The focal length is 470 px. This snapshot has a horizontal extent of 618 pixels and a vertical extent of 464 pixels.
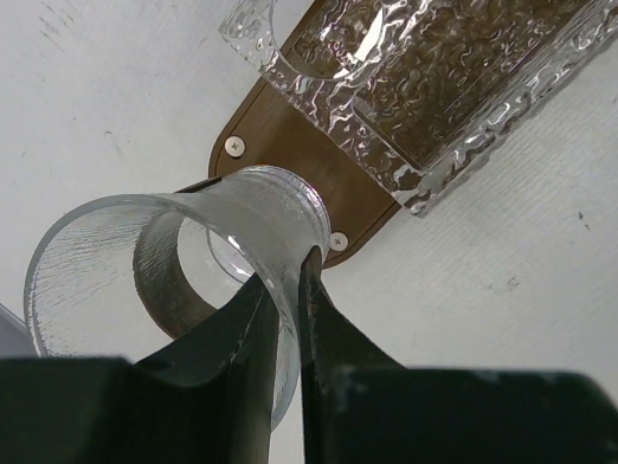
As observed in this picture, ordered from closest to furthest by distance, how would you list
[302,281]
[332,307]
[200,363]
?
[200,363], [332,307], [302,281]

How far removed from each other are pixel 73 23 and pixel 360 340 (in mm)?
287

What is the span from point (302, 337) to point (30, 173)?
0.32 meters

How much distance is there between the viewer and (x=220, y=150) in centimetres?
25.9

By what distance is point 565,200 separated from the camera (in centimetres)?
25.3

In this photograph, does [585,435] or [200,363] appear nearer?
[585,435]

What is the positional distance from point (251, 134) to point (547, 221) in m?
0.17

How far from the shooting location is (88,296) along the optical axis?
0.508 feet

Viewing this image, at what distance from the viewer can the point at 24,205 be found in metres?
0.34

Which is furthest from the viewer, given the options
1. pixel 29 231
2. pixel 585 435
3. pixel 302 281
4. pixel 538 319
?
pixel 29 231

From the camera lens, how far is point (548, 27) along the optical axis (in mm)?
205

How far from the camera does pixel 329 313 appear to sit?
0.10 meters

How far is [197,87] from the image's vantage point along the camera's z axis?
0.28m

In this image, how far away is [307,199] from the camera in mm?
202

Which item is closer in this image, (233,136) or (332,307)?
(332,307)

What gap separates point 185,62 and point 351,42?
106 mm

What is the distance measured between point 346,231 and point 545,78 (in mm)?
140

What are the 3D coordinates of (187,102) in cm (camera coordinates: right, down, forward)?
(-7.4, -7.9, 28.1)

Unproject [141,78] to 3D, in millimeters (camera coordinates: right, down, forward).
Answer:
(-103, -94, 282)

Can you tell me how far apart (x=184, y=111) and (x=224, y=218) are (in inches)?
6.85

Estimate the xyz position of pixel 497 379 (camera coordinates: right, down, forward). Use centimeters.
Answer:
(1.3, 1.0, 3.3)

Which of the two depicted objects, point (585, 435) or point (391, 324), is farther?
point (391, 324)

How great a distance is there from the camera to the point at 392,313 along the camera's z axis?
301 millimetres
